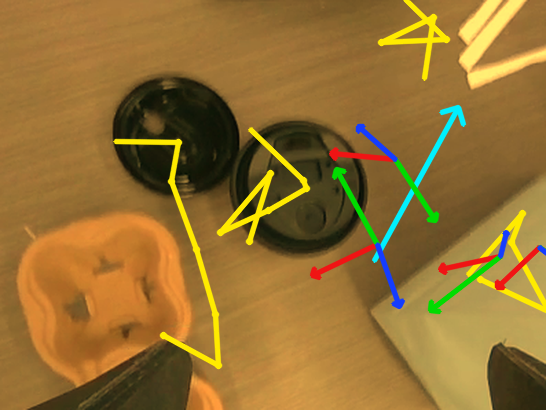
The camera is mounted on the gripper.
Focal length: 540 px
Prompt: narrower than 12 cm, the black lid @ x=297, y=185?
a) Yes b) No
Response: a)

